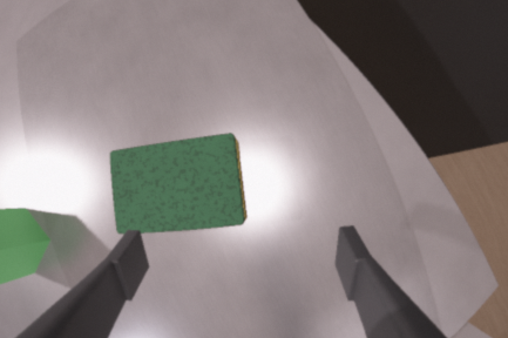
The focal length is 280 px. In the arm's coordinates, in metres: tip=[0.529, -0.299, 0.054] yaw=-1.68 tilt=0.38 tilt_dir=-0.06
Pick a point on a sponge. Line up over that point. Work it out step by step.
Sponge: pixel (178, 186)
Where the gripper would land: (254, 217)
Error right in the image ≈ -0.051 m
Error up in the image ≈ 0.027 m
Image right, in the arm's axes = (cos(yaw), sin(yaw)) = (cos(-1.68), sin(-1.68)) = (-0.109, -0.994)
Image up, in the arm's axes = (-sin(yaw), cos(yaw)) = (0.994, -0.109)
Move = error right × image right + error up × image up = -0.051 × (-0.109, -0.994) + 0.027 × (0.994, -0.109) = (0.032, 0.048) m
New position = tip + move = (0.529, -0.299) + (0.032, 0.048) = (0.561, -0.251) m
Length of the move = √(0.032² + 0.048²) = 0.058 m
Lined up to begin with (within 0.02 m)? 0.058 ≥ 0.02, so no
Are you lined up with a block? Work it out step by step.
Block: pixel (1, 244)
Where the gripper would land: (254, 217)
Error right in the image ≈ -0.216 m
Error up in the image ≈ -0.026 m
Image right, in the arm's axes = (cos(yaw), sin(yaw)) = (cos(-1.68), sin(-1.68)) = (-0.109, -0.994)
Image up, in the arm's axes = (-sin(yaw), cos(yaw)) = (0.994, -0.109)
Move = error right × image right + error up × image up = -0.216 × (-0.109, -0.994) + (-0.026) × (0.994, -0.109) = (-0.002, 0.218) m
New position = tip + move = (0.529, -0.299) + (-0.002, 0.218) = (0.527, -0.081) m
Length of the move = √((-0.002)² + 0.218²) = 0.218 m
Lined up (within 0.02 m)? 0.218 ≥ 0.02, so no
